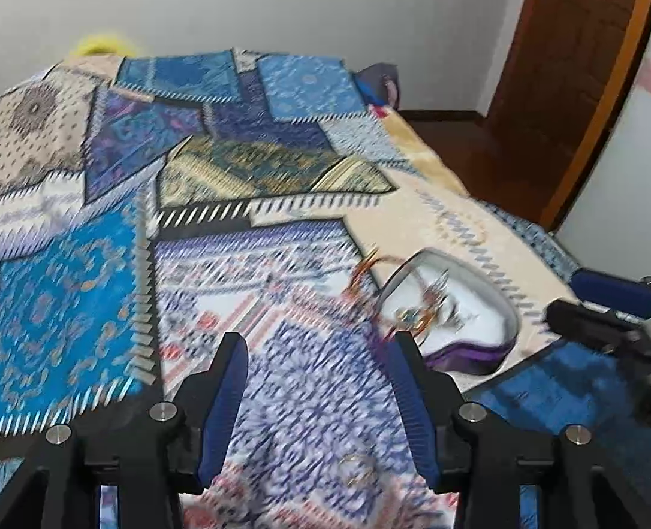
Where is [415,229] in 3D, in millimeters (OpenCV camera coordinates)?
(83, -32, 334)

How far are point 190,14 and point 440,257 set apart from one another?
52.16 inches

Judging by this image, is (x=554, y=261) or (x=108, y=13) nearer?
(x=554, y=261)

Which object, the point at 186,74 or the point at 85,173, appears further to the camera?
the point at 186,74

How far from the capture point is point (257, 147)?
14.99 inches

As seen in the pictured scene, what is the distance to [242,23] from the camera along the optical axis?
1.166 metres

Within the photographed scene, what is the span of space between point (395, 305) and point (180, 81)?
65.2 centimetres

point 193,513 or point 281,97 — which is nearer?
point 193,513

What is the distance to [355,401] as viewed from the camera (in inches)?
8.58

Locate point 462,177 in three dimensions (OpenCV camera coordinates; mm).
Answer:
(664, -415, 1664)

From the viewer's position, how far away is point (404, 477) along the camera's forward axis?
18.2 cm

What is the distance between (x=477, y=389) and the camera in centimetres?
22.1

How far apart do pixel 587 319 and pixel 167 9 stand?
56.65 inches

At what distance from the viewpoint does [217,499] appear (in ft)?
0.483

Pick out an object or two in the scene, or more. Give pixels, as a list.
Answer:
- ring (360,465)

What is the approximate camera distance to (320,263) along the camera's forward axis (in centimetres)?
30.2

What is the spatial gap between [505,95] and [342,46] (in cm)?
105.1

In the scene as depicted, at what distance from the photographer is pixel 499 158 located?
1.860m
